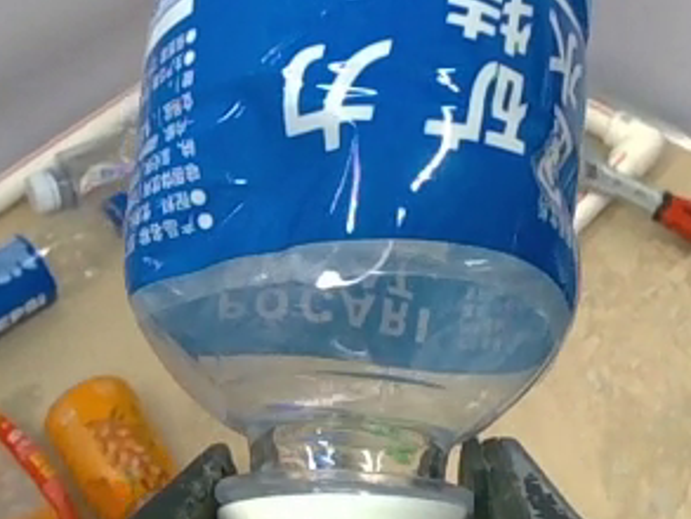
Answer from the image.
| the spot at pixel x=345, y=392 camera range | 12.3 centimeters |
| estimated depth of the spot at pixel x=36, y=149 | 89.1 centimeters |
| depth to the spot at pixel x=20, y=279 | 76.0 centimeters |
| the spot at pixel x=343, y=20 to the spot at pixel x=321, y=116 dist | 1.2 centimeters |
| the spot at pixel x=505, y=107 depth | 12.4 centimeters |
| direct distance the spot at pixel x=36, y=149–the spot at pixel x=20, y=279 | 17.2 centimeters |
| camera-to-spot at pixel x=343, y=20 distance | 12.2 centimeters |
